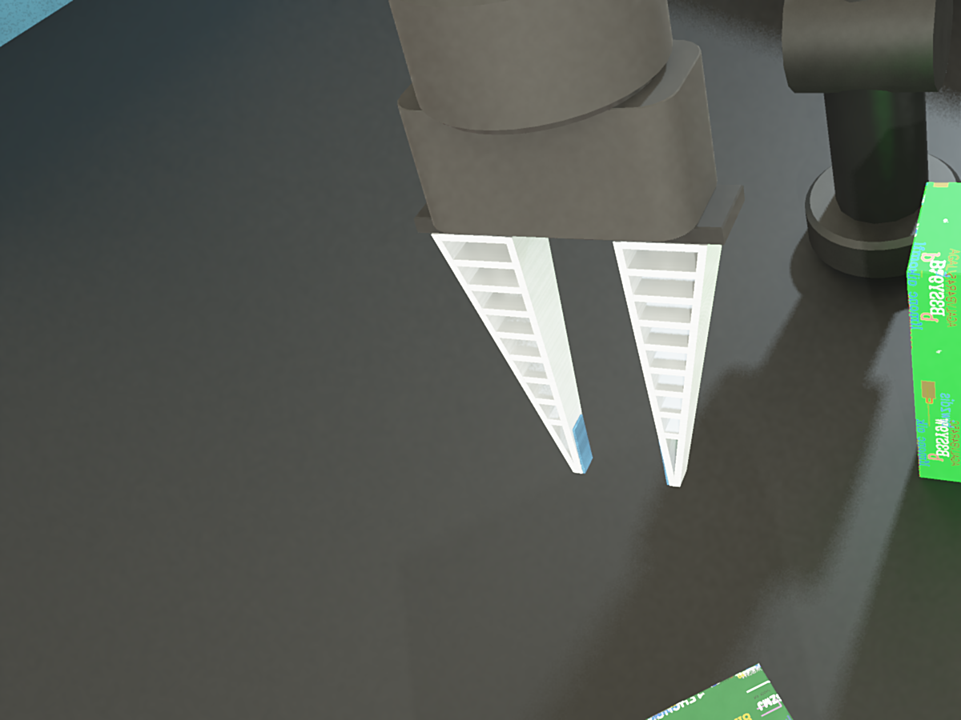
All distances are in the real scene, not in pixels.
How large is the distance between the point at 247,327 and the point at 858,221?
0.50m

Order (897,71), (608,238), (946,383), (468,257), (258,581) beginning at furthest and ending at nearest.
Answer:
(258,581) → (897,71) → (946,383) → (468,257) → (608,238)

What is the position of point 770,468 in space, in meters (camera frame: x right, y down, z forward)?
(0.184, 0.069, 0.752)

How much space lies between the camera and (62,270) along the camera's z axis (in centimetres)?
114.8

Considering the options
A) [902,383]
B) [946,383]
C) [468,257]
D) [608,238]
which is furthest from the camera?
[902,383]

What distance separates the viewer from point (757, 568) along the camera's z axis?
0.71 m

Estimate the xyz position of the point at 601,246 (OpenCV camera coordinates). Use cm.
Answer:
(9.6, -9.1, 93.8)

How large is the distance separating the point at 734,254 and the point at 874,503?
0.24 metres

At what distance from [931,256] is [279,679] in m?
0.47

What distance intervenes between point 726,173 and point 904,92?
222 millimetres

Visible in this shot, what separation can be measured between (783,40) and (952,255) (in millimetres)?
204

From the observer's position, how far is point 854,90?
740 millimetres

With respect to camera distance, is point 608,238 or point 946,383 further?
point 946,383

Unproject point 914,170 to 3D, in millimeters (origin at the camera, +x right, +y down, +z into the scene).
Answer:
(289, -126, 787)

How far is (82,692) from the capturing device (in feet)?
2.62

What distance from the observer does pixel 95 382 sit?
1017 mm

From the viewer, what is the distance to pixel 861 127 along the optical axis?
0.76m

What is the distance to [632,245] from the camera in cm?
34.7

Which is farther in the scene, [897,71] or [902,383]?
[902,383]

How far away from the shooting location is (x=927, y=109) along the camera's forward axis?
3.048ft

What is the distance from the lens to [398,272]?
992mm

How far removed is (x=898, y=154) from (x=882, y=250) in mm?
67

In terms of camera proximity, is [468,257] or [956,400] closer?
[468,257]
